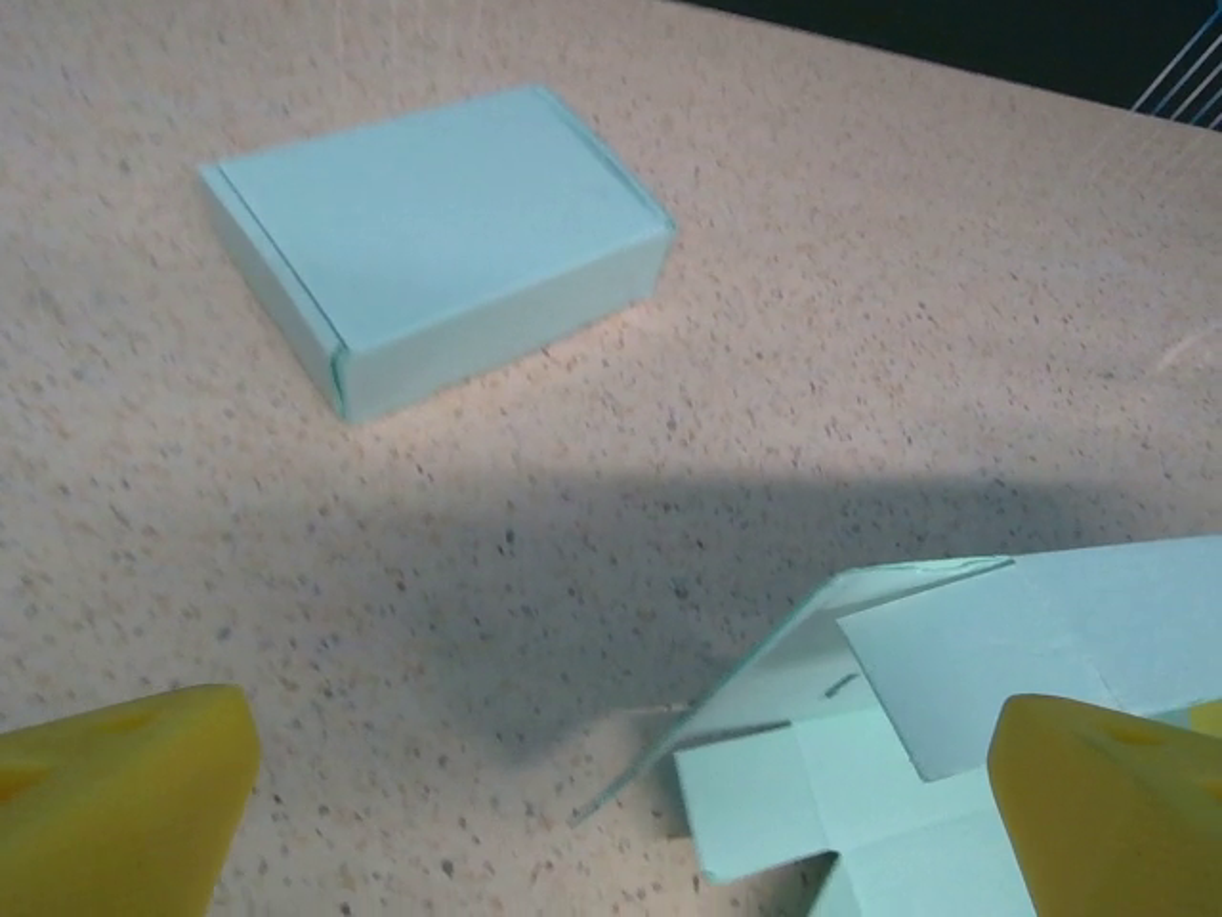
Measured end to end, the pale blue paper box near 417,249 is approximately 15.8cm.
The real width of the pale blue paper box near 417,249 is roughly 11.0cm.
